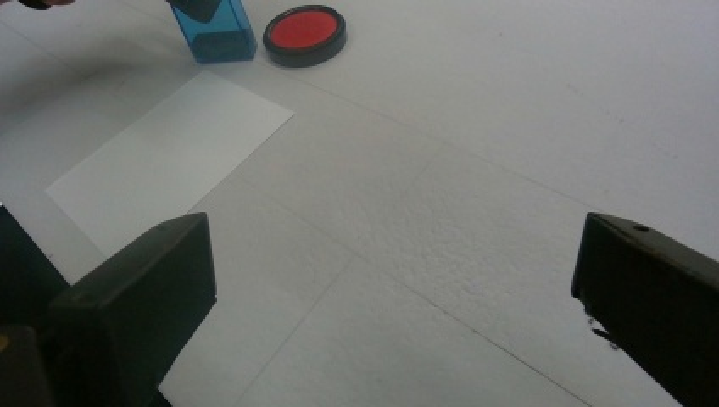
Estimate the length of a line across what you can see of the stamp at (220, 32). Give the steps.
Physical size ~ 5.4 cm
Edges: (182, 32), (251, 32)
Size in the image = 251 - 182 = 69 px
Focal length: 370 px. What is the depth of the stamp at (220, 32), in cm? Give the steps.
Distance = focal length * physical size / size in the image = 370 * 5.4 / 69 = 29.0 cm
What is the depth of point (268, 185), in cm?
22.9
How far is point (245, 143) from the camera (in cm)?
25.2
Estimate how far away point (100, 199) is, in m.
0.24
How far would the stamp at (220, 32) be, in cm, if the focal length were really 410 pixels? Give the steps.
Distance = focal length * physical size / size in the image = 410 * 5.4 / 69 = 32.1 cm
